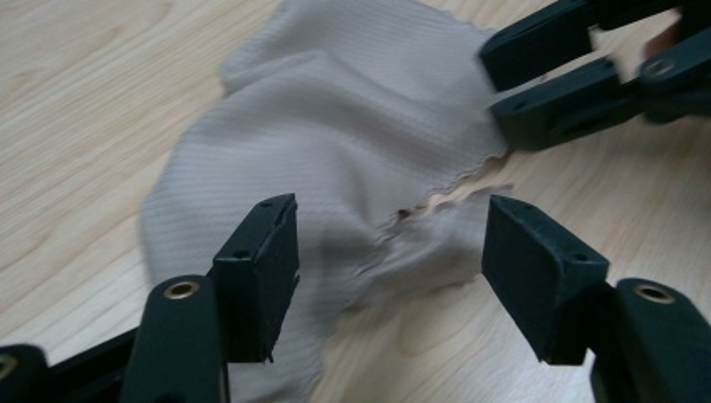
Less than 3.2 in between the lens and the point at column 522, row 185? no
If you measured from the camera, would the cloth at column 336, row 160 or the point at column 222, row 214 be closer? point at column 222, row 214
What's the additional depth of the point at column 614, row 182 compared with the point at column 488, row 373? Measure in inches. Just the number. 1.5
